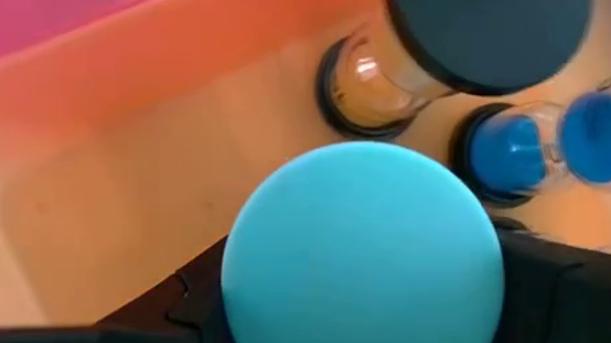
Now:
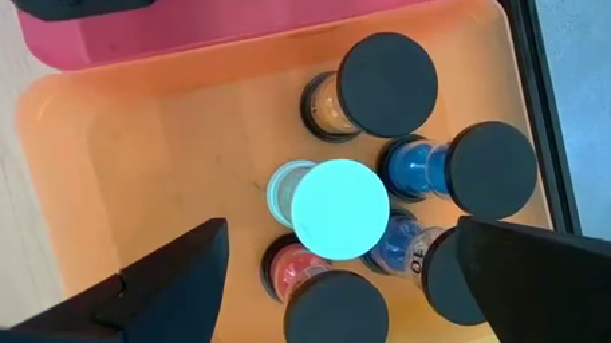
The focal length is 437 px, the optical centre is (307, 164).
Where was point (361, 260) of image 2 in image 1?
hidden
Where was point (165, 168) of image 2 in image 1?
[131, 237]
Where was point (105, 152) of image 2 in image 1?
[32, 234]
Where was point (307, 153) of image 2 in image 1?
hidden
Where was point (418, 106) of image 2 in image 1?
[563, 15]
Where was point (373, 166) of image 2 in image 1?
[444, 163]
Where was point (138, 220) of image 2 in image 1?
hidden
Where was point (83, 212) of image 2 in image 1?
hidden
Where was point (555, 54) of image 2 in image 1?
hidden
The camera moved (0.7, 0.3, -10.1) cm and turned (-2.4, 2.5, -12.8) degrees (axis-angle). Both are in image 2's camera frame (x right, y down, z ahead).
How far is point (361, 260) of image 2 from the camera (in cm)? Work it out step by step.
In image 1: hidden, so can't triangulate
Depth ~ 29.3 cm
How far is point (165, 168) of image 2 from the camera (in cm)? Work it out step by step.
In image 1: (131, 237)
Lens distortion: small
Corrected for the turn = (131, 237) rotated by (2.4, -2.5, 12.8) degrees = (99, 176)
Parallax in x = 99 - 165 = -66 px
Pixels from centre = 99 - 307 = -208 px
Depth = (focal length * move right - pixels from centre * move ahead) / parallax = (437 * 0.7 - (-208) * (-10.1)) / (-66) = (305.9 - 2100.8) / (-66) = -1794.9 / (-66) = 27.2 cm
